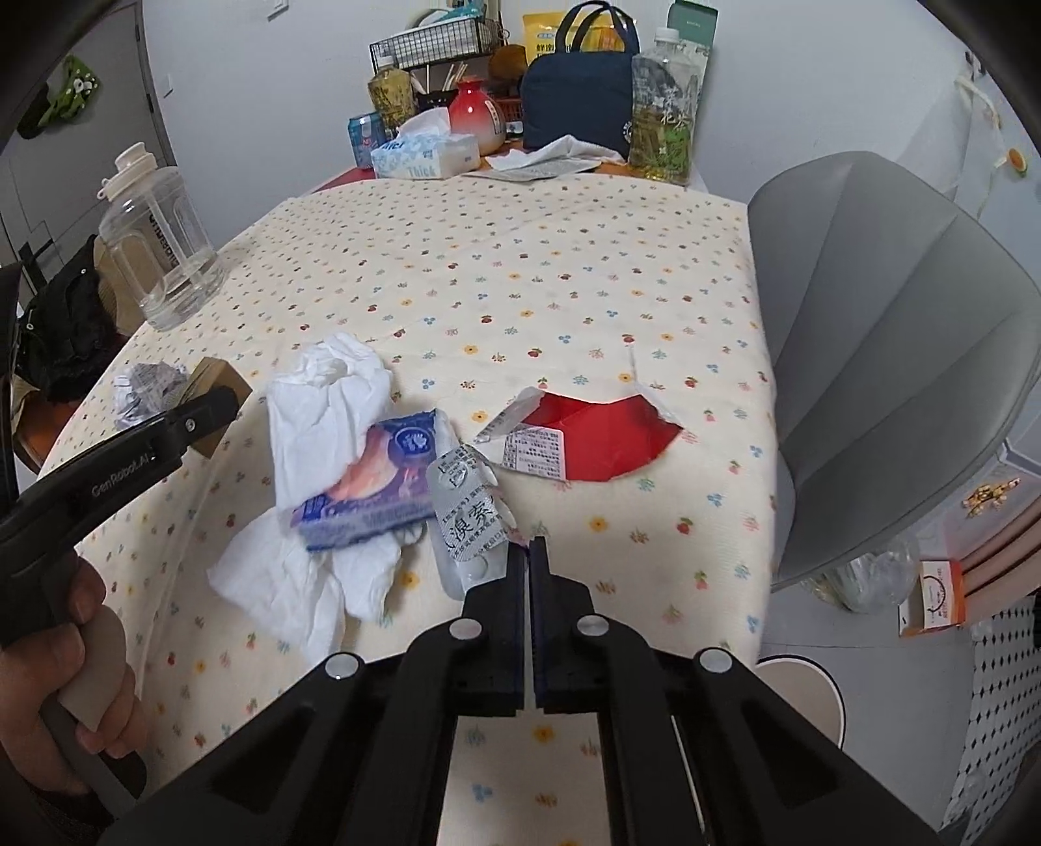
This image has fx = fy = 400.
- Which way should I slide the picture under the crop box to centre the white tissue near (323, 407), right or left?
- right
- Splitting the photo down the middle, which half would be safe to throw away if the white tissue is needed, right or left?
- right
